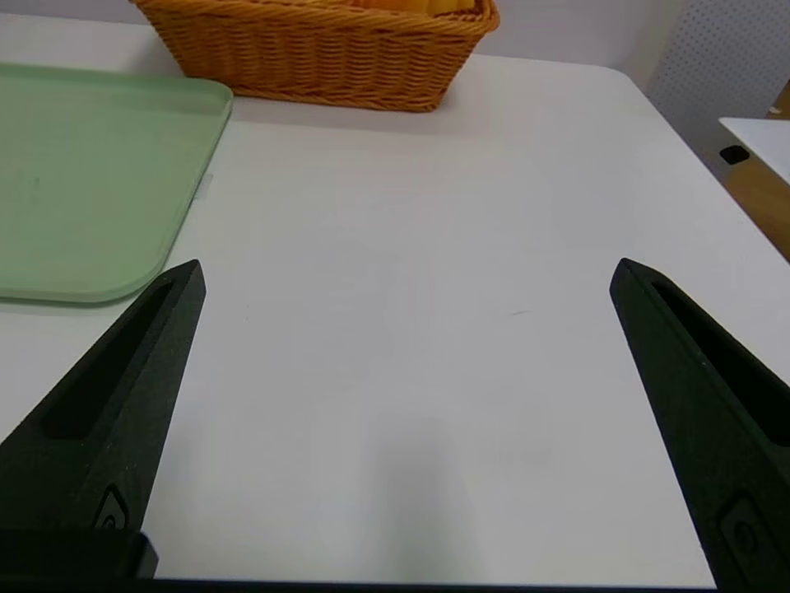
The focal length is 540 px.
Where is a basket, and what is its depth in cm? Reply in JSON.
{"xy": [309, 52], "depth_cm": 42.4}
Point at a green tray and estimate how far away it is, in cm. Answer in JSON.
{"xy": [16, 170], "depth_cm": 35.6}
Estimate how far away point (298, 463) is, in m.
0.22
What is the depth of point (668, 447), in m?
0.10
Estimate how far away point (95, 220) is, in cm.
32.6
